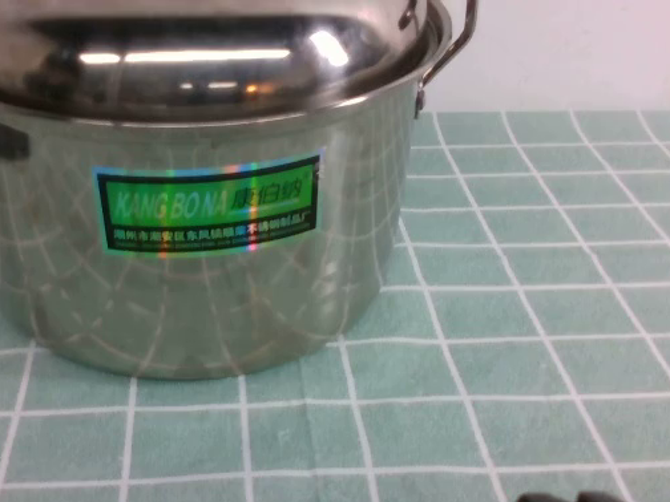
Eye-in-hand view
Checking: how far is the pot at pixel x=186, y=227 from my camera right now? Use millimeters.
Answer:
About 306 mm
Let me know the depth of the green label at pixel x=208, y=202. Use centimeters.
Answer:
About 30.0 cm
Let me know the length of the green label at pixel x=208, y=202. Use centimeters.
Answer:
About 8.4 cm
